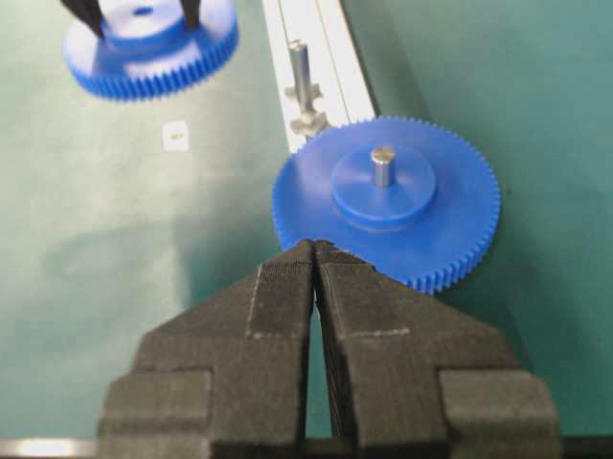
- Locate a grey pin with one point.
- (383, 163)
- Give a pixel on the tiny white tag, and its distance along the optical axis in cm.
- (174, 137), 45.5 cm
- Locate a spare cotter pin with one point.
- spare cotter pin not found
- Where in the image do you see any shaft, and how far from the camera (in cm)?
- (299, 72), 38.5 cm
- Please verify whether the lens is less than 6 cm from the spot at pixel (297, 391). Yes or no?
- no
